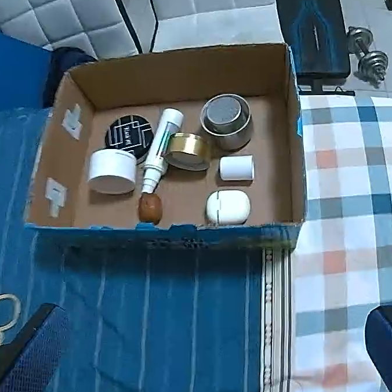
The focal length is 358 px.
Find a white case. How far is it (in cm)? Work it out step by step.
Pixel: (228, 207)
Opposite edges: (205, 208), (251, 208)
Size in the image = 251 − 205 = 46 px
Physical size ≈ 5.7 cm
Distance from the camera = focal length × physical size ÷ size in the image = 358 × 5.7 ÷ 46 = 44.4 cm
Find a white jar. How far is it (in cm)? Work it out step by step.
Pixel: (111, 170)
Opposite edges: (88, 171), (137, 173)
Size in the image = √((137 − 88)² + (173 − 171)²) = 49 px
Physical size ≈ 6.6 cm
Distance from the camera = focal length × physical size ÷ size in the image = 358 × 6.6 ÷ 49 = 48.2 cm
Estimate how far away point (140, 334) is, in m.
0.426
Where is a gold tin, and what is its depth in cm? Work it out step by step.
Pixel: (188, 149)
Opposite edges: (166, 149), (208, 155)
Size in the image = √((208 − 166)² + (155 − 149)²) = 42 px
Physical size ≈ 5.5 cm
Distance from the camera = focal length × physical size ÷ size in the image = 358 × 5.5 ÷ 42 = 46.9 cm
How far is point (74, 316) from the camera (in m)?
0.446
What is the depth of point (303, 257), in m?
0.431
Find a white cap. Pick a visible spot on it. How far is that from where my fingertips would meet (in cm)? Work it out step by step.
Where the fingertips would meet: at (219, 301), depth ≈ 12.9 cm
White cap: at (236, 168), depth ≈ 45.5 cm
Ahead = object depth − fingertip depth = 45.5 − 12.9 = 32.6 cm
Right of the fingertips ≈ 2.4 cm
Down from the fingertips ≈ -8.1 cm
Straight-line distance = √(ahead² + right² + down²) = √(32.6² + 2.4² + (-8.1)²) = 33.7 cm
